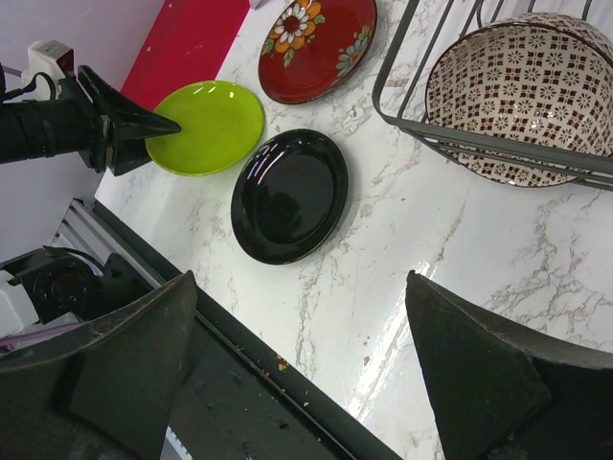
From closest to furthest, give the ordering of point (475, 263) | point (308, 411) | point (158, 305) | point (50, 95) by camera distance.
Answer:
1. point (158, 305)
2. point (475, 263)
3. point (308, 411)
4. point (50, 95)

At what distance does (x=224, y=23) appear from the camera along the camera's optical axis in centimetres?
56.8

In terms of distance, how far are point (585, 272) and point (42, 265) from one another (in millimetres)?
489

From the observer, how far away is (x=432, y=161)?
336 mm

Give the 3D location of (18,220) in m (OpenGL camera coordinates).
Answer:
(-0.507, 0.017, -0.657)

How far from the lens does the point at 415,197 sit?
338 mm

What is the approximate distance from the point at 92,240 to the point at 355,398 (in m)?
0.521

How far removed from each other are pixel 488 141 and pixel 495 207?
0.342 feet

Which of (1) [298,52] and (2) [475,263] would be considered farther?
(1) [298,52]

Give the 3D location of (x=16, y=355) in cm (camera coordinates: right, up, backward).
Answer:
(-5.9, -2.5, -7.5)

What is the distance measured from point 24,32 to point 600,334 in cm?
78.7

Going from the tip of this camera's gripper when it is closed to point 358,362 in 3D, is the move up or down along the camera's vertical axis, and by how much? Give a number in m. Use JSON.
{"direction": "down", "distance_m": 0.096}

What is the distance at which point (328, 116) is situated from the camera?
415 mm

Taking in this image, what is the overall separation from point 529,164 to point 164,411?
0.255 m

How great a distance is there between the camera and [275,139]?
0.425 m

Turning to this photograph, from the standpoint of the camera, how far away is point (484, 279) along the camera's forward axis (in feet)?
0.955

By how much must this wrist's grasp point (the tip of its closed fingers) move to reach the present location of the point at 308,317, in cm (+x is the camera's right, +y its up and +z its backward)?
(0.6, -6.5, -22.0)

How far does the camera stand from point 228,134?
0.484 meters

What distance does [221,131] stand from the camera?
48.8 cm

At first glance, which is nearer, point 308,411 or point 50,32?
point 308,411

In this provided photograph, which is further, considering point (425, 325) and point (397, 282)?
point (397, 282)

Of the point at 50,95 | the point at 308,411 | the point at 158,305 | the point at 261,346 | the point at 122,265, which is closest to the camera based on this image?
the point at 158,305

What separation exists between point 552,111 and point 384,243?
0.532 ft

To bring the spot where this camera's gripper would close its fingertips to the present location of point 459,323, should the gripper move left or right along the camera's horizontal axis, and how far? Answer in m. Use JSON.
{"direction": "right", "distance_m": 0.043}

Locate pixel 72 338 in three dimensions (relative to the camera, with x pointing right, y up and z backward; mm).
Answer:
(-53, -25, -85)

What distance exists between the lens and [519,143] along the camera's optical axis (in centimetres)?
20.4

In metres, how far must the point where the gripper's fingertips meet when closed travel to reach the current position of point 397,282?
0.199
